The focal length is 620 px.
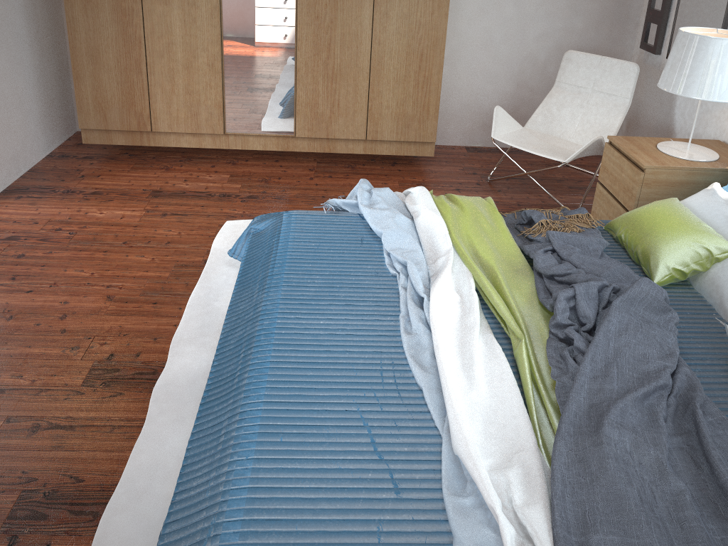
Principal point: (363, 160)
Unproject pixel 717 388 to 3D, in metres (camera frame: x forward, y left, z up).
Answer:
(1.78, -1.01, -0.65)

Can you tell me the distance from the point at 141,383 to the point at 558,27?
11.3 feet

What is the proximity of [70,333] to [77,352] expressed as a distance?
125 mm

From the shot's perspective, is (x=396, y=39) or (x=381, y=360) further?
(x=396, y=39)

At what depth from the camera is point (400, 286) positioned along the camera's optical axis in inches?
83.8

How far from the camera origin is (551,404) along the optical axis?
1593 millimetres

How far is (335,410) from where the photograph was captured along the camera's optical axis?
163cm

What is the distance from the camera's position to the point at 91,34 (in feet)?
11.8

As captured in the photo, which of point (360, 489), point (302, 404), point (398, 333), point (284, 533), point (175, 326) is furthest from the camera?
point (175, 326)

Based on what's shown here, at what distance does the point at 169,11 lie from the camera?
11.7ft

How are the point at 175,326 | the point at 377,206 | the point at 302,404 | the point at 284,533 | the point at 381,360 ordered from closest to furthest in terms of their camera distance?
the point at 284,533 → the point at 302,404 → the point at 381,360 → the point at 175,326 → the point at 377,206

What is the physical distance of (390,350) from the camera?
1863 mm

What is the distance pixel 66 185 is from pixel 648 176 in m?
3.10

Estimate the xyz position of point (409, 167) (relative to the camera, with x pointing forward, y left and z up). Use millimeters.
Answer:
(4091, -302, -46)

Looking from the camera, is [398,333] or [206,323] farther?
[206,323]

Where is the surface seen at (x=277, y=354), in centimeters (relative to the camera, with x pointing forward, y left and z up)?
(182, 25, -57)

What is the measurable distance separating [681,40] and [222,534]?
8.89ft

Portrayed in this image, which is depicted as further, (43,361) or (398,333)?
(43,361)

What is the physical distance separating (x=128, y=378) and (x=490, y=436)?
1.27 metres

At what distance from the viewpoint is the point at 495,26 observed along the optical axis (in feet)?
13.9

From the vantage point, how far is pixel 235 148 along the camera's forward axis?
12.8 feet

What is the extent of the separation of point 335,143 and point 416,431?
2.49 metres

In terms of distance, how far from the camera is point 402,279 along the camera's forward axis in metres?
2.16
